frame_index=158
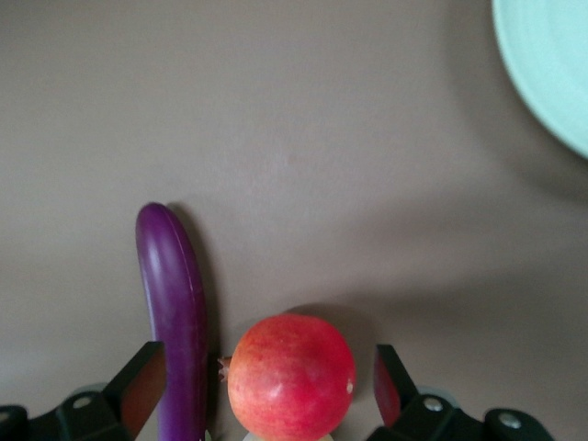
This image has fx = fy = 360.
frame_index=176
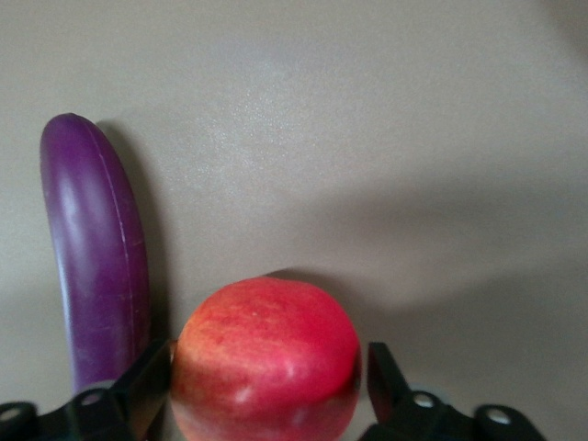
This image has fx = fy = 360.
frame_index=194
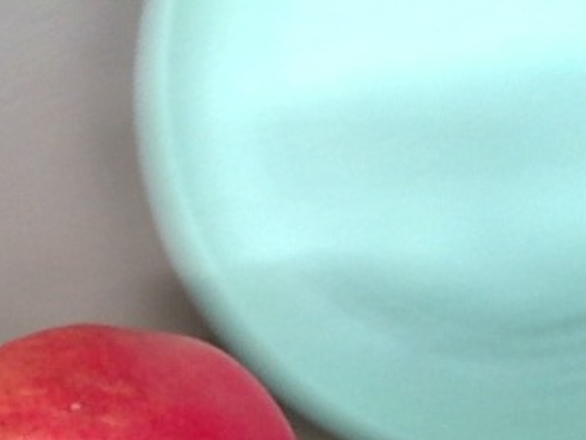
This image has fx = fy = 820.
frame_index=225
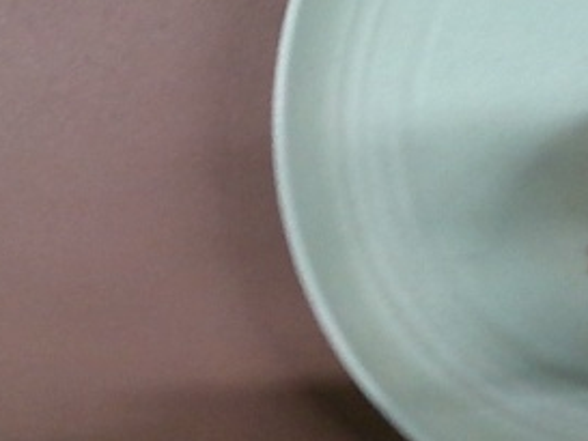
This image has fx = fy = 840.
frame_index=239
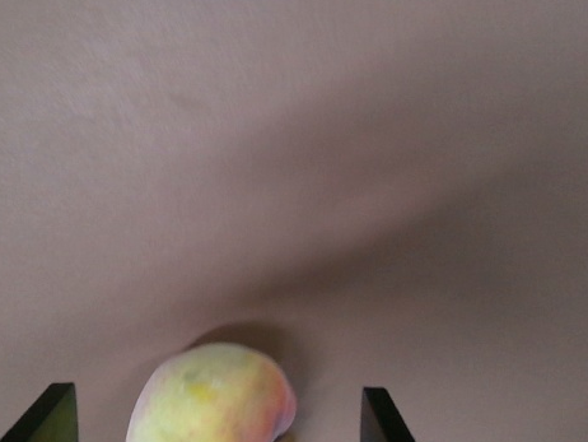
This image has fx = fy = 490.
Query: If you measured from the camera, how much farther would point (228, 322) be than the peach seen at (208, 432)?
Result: 5.0 cm
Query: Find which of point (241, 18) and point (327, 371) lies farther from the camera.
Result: point (327, 371)
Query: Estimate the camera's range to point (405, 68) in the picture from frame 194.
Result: 25.1 cm
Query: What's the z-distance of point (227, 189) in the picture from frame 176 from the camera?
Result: 18.8 cm
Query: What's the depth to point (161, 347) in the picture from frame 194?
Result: 15.7 cm
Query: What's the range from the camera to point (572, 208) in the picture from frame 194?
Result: 26.3 cm
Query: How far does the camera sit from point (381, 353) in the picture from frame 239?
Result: 25.7 cm
